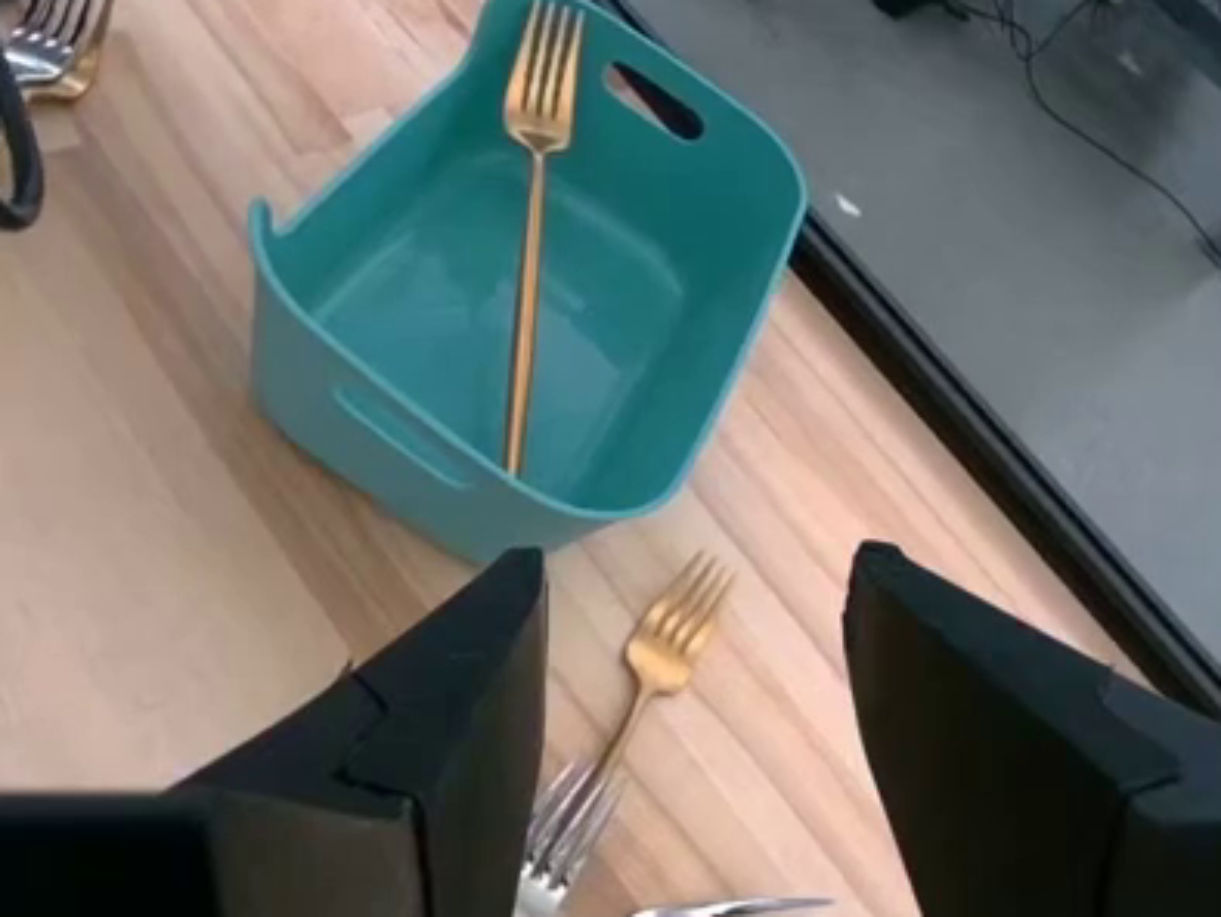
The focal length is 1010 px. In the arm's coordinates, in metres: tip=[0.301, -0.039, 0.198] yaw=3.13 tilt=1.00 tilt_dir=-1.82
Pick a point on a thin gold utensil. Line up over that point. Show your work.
Thin gold utensil: pixel (677, 624)
Where the gripper would land: (373, 893)
Gap right in the picture ≈ 0.094 m
Gap up in the picture ≈ 0.093 m
Picture right, in the arm's axes = (cos(yaw), sin(yaw)) = (cos(3.13), sin(3.13)) = (-1.000, 0.012)
Picture up, in the arm's axes = (-sin(yaw), cos(yaw)) = (-0.012, -1.000)
Move = gap right · picture right + gap up · picture up = 0.094 · (-1.000, 0.012) + 0.093 · (-0.012, -1.000) = (-0.095, -0.092) m
New position = tip + move = (0.301, -0.039) + (-0.095, -0.092) = (0.206, -0.131) m
Distance to move = √((-0.095)² + (-0.092)²) = 0.132 m
Lined up before moving (within 0.02 m)? 0.132 ≥ 0.02, so no
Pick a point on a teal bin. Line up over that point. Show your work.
Teal bin: pixel (670, 209)
Where the gripper would land: (373, 893)
Gap right in the picture ≈ 0.085 m
Gap up in the picture ≈ 0.271 m
Picture right, in the arm's axes = (cos(yaw), sin(yaw)) = (cos(3.13), sin(3.13)) = (-1.000, 0.012)
Picture up, in the arm's axes = (-sin(yaw), cos(yaw)) = (-0.012, -1.000)
Move = gap right · picture right + gap up · picture up = 0.085 · (-1.000, 0.012) + 0.271 · (-0.012, -1.000) = (-0.088, -0.270) m
New position = tip + move = (0.301, -0.039) + (-0.088, -0.270) = (0.213, -0.309) m
Distance to move = √((-0.088)² + (-0.270)²) = 0.284 m
Lined up before moving (within 0.02 m)? 0.284 ≥ 0.02, so no
